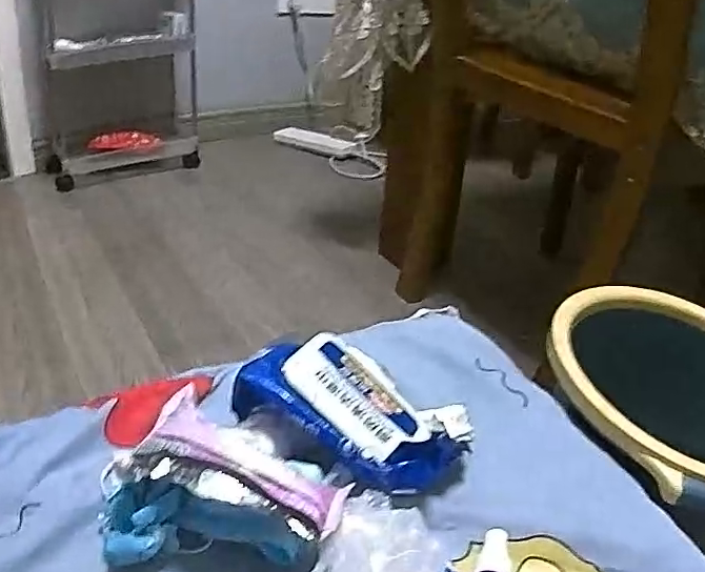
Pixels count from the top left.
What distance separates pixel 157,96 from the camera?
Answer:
Pixel 157,96 sits about 151.4 cm away.
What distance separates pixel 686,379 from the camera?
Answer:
Pixel 686,379 sits about 60.3 cm away.
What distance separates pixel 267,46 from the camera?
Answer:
Pixel 267,46 sits about 167.9 cm away.
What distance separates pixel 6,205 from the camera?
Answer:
Pixel 6,205 sits about 130.1 cm away.
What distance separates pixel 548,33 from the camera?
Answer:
Pixel 548,33 sits about 76.1 cm away.
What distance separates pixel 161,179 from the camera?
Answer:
Pixel 161,179 sits about 142.8 cm away.
